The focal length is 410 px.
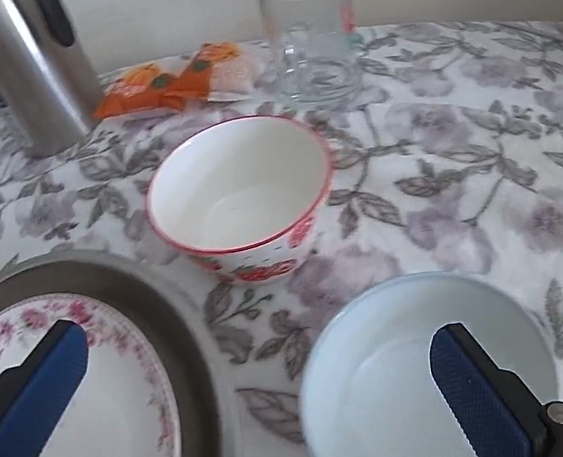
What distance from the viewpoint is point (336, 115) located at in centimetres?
35.0

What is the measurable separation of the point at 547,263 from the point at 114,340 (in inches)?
10.43

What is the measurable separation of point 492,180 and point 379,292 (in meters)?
0.145

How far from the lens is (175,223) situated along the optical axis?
0.879 feet

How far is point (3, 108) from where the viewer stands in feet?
1.183

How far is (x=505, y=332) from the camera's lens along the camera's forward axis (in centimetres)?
17.1

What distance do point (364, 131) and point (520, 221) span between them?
0.148 metres

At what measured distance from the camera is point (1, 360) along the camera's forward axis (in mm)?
211

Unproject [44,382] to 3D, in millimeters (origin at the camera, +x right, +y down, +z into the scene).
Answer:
(-55, 38, 81)

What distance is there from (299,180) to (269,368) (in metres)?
0.131

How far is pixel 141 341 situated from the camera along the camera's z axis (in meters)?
0.190

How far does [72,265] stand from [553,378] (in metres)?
0.262

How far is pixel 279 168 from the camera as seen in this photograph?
0.978 ft

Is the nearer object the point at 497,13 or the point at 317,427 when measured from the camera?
the point at 317,427

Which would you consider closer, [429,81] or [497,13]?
[429,81]

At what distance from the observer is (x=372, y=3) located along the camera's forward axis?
45.9cm

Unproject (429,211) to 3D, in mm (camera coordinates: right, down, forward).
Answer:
(102, -10, 270)

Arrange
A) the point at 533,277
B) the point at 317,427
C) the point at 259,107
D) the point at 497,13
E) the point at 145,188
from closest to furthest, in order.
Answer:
the point at 317,427
the point at 533,277
the point at 145,188
the point at 259,107
the point at 497,13

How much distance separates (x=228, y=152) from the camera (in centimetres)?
28.9

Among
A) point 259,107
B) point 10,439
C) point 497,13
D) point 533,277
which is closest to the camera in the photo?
point 10,439

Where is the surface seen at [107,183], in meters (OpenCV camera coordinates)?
(-0.159, -0.041, 0.353)

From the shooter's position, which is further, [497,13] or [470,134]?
[497,13]

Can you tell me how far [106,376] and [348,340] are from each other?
0.133 metres
